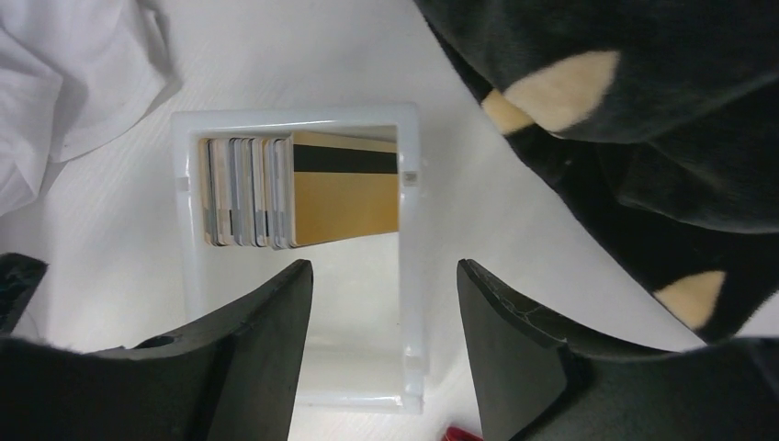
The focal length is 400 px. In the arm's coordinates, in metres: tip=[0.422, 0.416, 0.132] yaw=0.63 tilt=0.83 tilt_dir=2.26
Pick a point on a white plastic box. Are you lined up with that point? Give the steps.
White plastic box: at (410, 230)
Spot straight below the gripper: (396, 236)
Gap right in the image: about 0.009 m
Gap up in the image: about 0.011 m
Image right, in the arm's axes = (cos(yaw), sin(yaw)) = (cos(0.63), sin(0.63)) = (0.808, 0.589)
Image up, in the arm's axes = (-sin(yaw), cos(yaw)) = (-0.589, 0.808)
Move = gap right * image right + gap up * image up = 0.009 * (0.808, 0.589) + 0.011 * (-0.589, 0.808) = (0.001, 0.014) m
Target = tip + move = (0.422, 0.416) + (0.001, 0.014) = (0.423, 0.430) m
Distance to move = sqrt(0.001^2 + 0.014^2) = 0.014 m
Lined up (within 0.02 m)? 0.014 < 0.02, so yes
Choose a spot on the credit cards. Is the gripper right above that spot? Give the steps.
Credit cards: at (276, 191)
Spot straight below the gripper: (396, 236)
Gap right in the image: about -0.055 m
Gap up in the image: about 0.029 m
Image right, in the arm's axes = (cos(yaw), sin(yaw)) = (cos(0.63), sin(0.63)) = (0.808, 0.589)
Image up, in the arm's axes = (-sin(yaw), cos(yaw)) = (-0.589, 0.808)
Move = gap right * image right + gap up * image up = -0.055 * (0.808, 0.589) + 0.029 * (-0.589, 0.808) = (-0.062, -0.009) m
Target = tip + move = (0.422, 0.416) + (-0.062, -0.009) = (0.360, 0.407) m
Distance to move = sqrt((-0.062)^2 + (-0.009)^2) = 0.063 m
Lined up (within 0.02 m)? 0.063 >= 0.02, so no
